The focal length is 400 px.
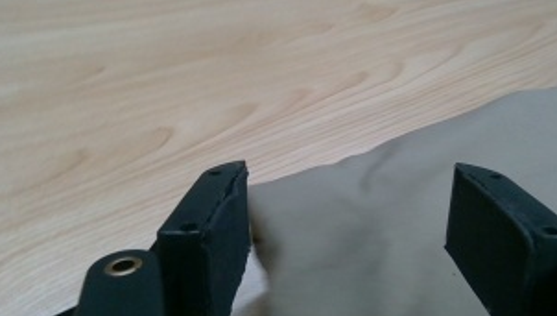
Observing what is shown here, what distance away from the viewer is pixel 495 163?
231 millimetres

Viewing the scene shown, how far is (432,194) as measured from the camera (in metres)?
0.21

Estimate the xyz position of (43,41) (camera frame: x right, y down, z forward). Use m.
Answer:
(-0.142, -0.070, 0.256)

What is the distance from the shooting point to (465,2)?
36.1 centimetres

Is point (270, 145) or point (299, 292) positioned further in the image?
point (270, 145)

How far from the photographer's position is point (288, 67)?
0.27 meters

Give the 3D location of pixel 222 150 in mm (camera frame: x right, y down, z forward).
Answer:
(-29, -4, 215)

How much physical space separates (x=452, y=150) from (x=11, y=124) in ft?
0.78

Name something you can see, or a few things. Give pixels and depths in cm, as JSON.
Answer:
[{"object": "cloth", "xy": [399, 272], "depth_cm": 17.5}]

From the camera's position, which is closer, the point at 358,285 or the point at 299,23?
the point at 358,285

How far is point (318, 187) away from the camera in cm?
20.4

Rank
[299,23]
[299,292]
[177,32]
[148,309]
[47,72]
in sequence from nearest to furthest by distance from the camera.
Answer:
[148,309], [299,292], [47,72], [177,32], [299,23]

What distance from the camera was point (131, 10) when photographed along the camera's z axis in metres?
0.29

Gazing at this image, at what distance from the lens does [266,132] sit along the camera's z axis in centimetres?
22.7

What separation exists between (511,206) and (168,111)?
0.622ft

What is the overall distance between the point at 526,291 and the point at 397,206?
13.3 cm

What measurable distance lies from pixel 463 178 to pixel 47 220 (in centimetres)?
16.9

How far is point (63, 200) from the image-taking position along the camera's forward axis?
186mm
